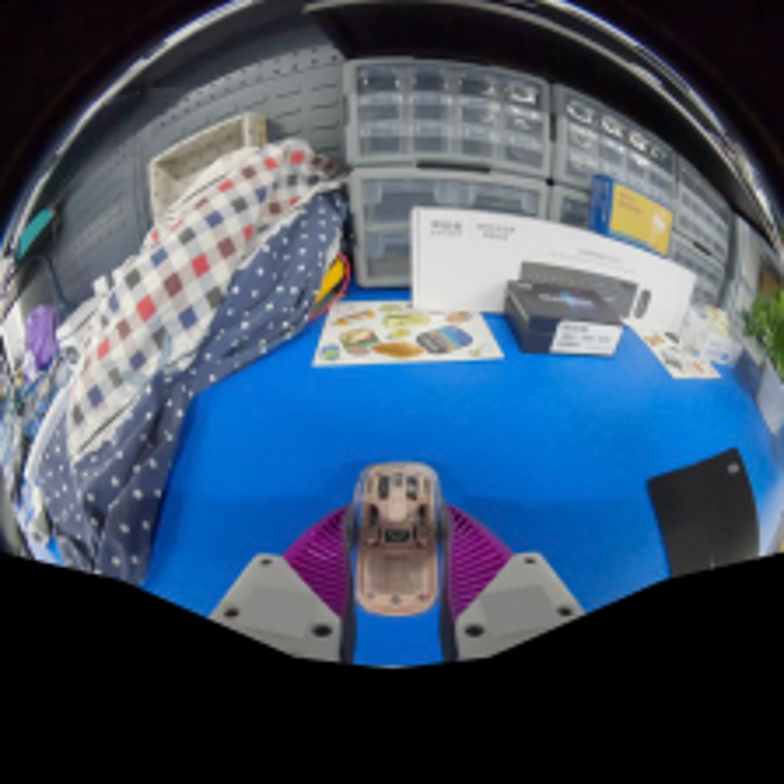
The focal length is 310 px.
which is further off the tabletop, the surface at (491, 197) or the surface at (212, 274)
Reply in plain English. It's the surface at (491, 197).
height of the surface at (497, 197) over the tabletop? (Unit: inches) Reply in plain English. It's 6.4 inches up.
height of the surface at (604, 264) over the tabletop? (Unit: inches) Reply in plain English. Its height is 4.0 inches.
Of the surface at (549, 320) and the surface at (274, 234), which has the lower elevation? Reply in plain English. It's the surface at (549, 320).
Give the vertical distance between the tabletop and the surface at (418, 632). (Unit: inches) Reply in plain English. It's 0.0 inches up.
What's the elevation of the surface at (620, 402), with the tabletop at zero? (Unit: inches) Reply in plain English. Its height is 0.0 inches.
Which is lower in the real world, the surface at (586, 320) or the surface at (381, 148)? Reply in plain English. It's the surface at (586, 320).
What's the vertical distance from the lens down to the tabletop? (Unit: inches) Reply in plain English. It's 7.9 inches up.
